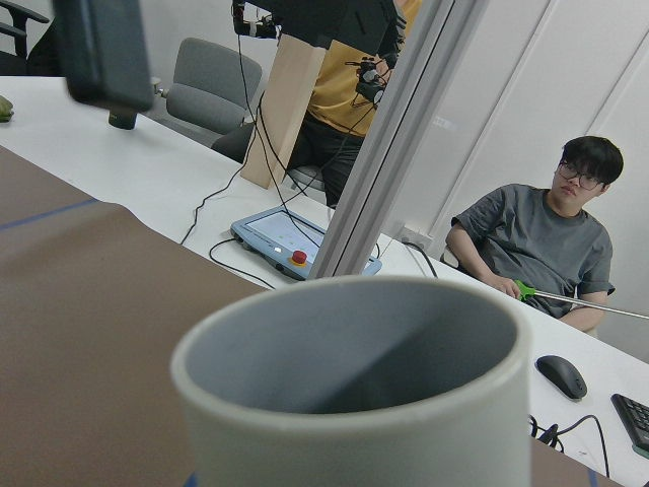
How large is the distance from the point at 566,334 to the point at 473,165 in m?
1.341

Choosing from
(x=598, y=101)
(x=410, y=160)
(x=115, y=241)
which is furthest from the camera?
(x=598, y=101)

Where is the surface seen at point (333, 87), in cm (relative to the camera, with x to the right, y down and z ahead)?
(2.6, -53.8, 163.7)

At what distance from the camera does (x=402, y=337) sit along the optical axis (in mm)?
145

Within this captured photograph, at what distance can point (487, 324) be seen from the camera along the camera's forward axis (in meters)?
0.127

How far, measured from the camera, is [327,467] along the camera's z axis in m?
0.084

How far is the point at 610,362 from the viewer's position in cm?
113.6

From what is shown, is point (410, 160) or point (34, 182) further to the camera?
point (34, 182)

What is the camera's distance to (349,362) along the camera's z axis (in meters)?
0.150

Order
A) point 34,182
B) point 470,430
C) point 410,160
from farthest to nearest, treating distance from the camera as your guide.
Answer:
point 34,182 → point 410,160 → point 470,430

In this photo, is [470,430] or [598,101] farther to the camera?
[598,101]

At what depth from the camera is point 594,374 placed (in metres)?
1.049

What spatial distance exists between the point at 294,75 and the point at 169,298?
0.790 m

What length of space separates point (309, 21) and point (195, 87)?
1536 millimetres

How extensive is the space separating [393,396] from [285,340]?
0.039 m

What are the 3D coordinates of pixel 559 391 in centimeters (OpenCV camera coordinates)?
(46.7, 29.8, 93.6)

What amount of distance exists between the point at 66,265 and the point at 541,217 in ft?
5.068

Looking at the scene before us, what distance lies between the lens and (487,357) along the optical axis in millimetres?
126

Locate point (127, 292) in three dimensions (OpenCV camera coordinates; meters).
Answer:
(-0.244, 0.063, 0.578)

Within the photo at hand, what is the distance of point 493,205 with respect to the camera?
5.682ft

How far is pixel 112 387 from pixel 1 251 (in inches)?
9.83

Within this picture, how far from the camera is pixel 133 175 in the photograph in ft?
3.596

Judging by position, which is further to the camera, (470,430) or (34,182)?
(34,182)
